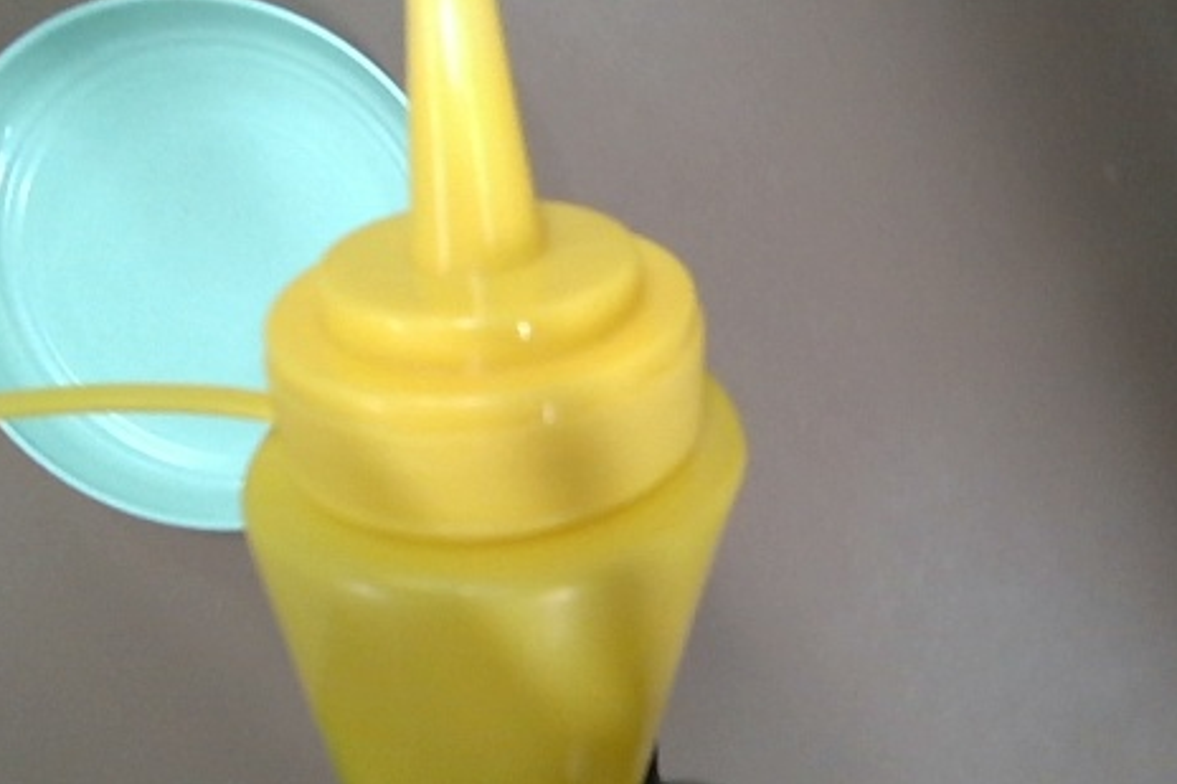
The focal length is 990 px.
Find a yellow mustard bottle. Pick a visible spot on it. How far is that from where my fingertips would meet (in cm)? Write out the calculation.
Where the fingertips would meet: at (575, 744), depth ≈ 16.4 cm
Yellow mustard bottle: at (495, 473), depth ≈ 7.2 cm
Forward = object depth − fingertip depth = 7.2 − 16.4 = -9.2 cm
Right of the fingertips ≈ 0.0 cm
Down from the fingertips ≈ -5.3 cm
Distance = √(forward² + right² + down²) = √((-9.2)² + 0.0² + (-5.3)²) = 10.6 cm
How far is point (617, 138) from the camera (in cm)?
38.6
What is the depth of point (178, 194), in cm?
37.1
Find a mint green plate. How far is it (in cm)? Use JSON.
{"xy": [163, 153], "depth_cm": 36.7}
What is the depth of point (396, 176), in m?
0.374
